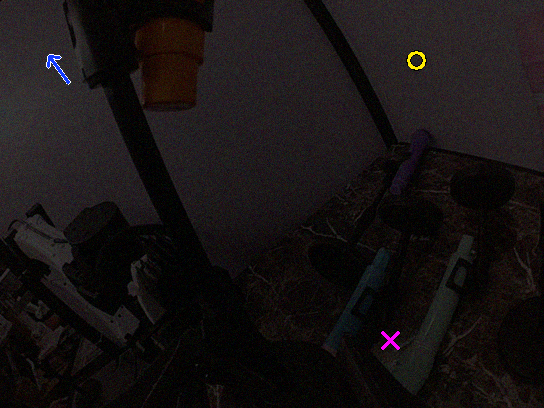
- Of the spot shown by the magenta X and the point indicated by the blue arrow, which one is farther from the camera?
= point indicated by the blue arrow
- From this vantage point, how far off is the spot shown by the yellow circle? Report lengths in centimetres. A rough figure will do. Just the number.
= 51
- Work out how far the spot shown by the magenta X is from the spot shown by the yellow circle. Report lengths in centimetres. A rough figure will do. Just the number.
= 54
